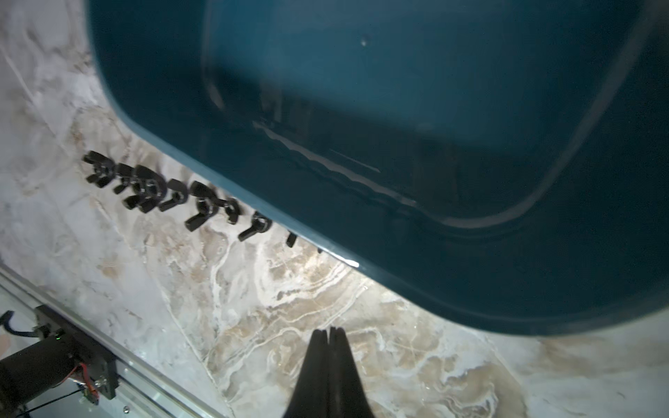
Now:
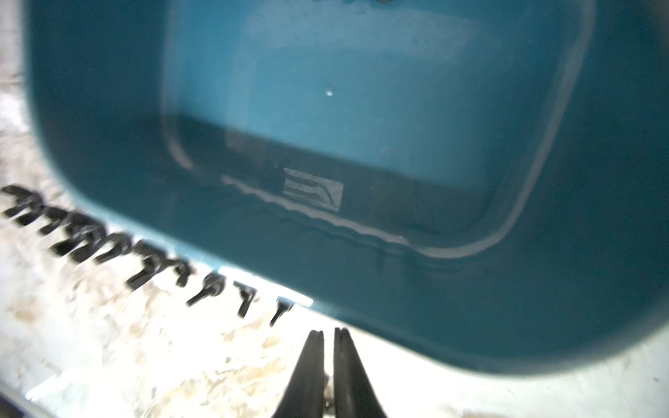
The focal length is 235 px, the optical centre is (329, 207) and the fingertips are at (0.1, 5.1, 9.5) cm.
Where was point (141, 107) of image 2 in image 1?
[183, 55]
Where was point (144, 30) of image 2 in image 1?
out of view
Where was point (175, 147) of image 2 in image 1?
[211, 90]
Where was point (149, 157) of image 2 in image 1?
[188, 97]
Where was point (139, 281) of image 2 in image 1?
[196, 222]
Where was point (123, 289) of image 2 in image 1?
[183, 237]
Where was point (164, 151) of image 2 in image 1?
[202, 93]
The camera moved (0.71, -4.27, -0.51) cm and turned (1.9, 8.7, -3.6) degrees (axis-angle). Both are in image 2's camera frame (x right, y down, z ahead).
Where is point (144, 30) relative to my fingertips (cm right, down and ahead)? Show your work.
Same point in image 1: out of view, so can't triangulate
Estimated depth ≈ 13.3 cm
Right of the camera ≈ -10.5 cm
Down from the camera ≈ -9.4 cm
From the fingertips = (right, down, depth) - fingertips = (-10.5, -9.4, 13.3) - (0.1, 5.1, 9.5) = (-10.6, -14.5, 3.8) cm
Between the fingers? no
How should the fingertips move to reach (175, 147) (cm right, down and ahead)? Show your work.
Same point in image 1: (211, 90)
Lens distortion: small
Corrected for the turn = (211, 90) rotated by (-1.9, -8.7, 3.6) degrees = (173, 81)
Parallax in y = 81 - 147 = -66 px
Pixels from centre = 81 - 207 = -126 px
Depth = (focal length × move down - pixels from centre × move ahead) / parallax = (235 × (-4.27) - (-126) × (-0.51)) / (-66) = (-1003.45 - 64.26) / (-66) = -1067.71 / (-66) = 16.2 cm
Right of the camera ≈ -10.7 cm
Down from the camera ≈ -3.8 cm
From the fingertips = (right, down, depth) - fingertips = (-10.7, -3.8, 16.2) - (0.1, 5.1, 9.5) = (-10.8, -8.9, 6.7) cm
Between the fingers? no
